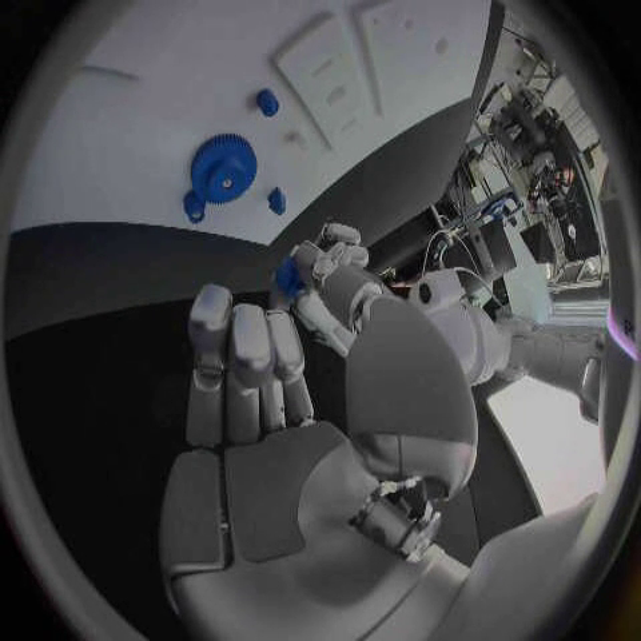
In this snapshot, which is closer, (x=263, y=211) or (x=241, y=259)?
(x=263, y=211)

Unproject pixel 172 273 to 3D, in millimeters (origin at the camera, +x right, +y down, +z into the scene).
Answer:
(-215, -56, 217)

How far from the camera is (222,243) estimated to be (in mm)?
234

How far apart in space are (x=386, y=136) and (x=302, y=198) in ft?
0.443

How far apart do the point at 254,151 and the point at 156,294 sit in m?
0.246

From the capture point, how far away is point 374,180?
26.9 cm

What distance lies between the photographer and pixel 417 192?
373 mm

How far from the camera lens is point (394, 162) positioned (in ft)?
0.772

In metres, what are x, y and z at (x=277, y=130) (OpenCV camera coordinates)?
(-0.034, -0.136, 0.125)

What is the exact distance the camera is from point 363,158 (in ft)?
0.674

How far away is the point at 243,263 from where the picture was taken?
1.049 ft

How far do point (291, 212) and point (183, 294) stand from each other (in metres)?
0.232

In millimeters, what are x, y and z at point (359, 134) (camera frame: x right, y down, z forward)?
(51, -172, 163)

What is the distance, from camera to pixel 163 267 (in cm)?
19.3

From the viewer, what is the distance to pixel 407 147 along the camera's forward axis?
210 millimetres

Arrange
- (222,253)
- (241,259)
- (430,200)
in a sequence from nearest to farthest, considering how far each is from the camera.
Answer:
(222,253) < (241,259) < (430,200)

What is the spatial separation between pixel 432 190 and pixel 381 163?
0.950ft

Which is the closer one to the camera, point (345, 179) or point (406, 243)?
point (345, 179)

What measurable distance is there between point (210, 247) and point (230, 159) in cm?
14.0

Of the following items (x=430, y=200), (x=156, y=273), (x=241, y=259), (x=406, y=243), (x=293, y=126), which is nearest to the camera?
(x=293, y=126)

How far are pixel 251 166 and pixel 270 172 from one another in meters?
0.040

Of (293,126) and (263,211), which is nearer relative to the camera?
(293,126)

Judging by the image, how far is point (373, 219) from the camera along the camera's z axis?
0.426 m
